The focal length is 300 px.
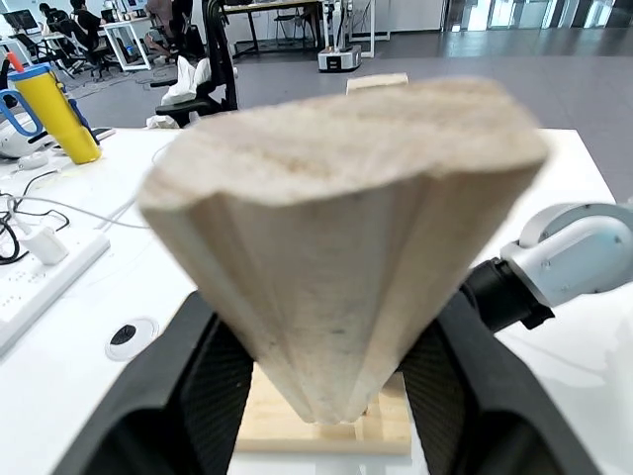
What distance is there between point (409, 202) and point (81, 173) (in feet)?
2.919

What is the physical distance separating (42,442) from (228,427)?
0.345m

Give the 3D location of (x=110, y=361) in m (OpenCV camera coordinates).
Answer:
(-0.233, 0.112, 0.330)

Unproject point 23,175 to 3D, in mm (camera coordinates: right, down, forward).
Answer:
(-731, -206, 726)

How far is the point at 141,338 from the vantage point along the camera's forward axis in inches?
13.59

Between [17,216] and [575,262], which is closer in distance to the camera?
[575,262]

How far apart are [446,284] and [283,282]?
0.094ft

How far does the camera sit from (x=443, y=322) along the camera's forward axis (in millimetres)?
63

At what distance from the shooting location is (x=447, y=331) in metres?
0.061

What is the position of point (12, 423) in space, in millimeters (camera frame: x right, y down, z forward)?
(-311, 163, 292)

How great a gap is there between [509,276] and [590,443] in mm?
159

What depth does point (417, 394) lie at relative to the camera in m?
0.072

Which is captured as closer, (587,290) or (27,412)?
(587,290)

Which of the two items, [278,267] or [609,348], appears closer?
[278,267]

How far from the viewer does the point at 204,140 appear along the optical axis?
5.0cm

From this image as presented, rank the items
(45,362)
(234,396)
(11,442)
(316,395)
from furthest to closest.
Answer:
(45,362) > (11,442) > (316,395) > (234,396)

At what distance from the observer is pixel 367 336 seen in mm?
64

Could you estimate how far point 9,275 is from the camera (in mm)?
417

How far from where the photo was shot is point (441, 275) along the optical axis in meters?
0.050

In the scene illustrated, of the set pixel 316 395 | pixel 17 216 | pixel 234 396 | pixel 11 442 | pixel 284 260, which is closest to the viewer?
pixel 284 260

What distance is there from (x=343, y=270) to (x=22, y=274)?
22.10 inches

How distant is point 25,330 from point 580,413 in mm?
603

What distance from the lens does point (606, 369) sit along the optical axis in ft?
0.887
